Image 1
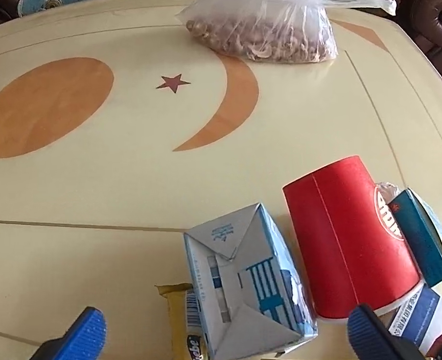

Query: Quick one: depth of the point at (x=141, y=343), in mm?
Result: Approximately 174 mm.
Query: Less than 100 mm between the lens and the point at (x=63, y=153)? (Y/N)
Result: N
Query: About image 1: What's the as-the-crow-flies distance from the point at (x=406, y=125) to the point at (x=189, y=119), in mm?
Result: Looks like 263 mm.
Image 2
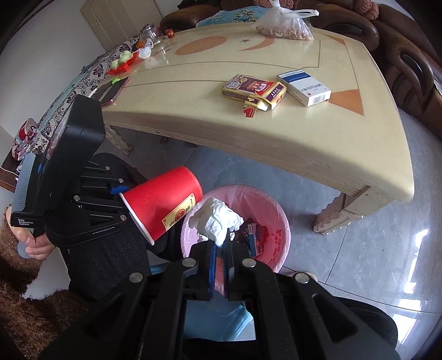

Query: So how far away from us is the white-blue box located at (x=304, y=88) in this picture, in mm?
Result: It's about 223 mm away.
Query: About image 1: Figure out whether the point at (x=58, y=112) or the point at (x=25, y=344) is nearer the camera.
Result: Pretty sure it's the point at (x=25, y=344).
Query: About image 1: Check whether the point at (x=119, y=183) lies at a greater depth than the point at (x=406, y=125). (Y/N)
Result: N
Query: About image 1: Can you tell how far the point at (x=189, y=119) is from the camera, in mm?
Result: Looks like 298 mm.
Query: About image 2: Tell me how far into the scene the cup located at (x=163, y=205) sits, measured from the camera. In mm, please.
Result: 167 mm or so.
